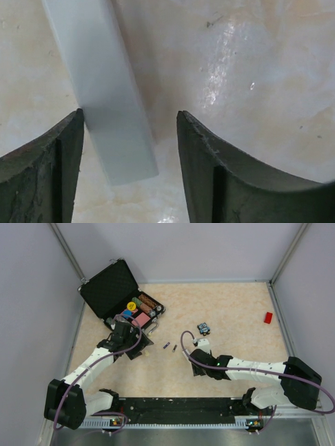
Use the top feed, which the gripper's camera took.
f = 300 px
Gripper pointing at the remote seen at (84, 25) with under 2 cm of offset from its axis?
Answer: No
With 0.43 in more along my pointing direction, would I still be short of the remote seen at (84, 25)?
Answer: Yes
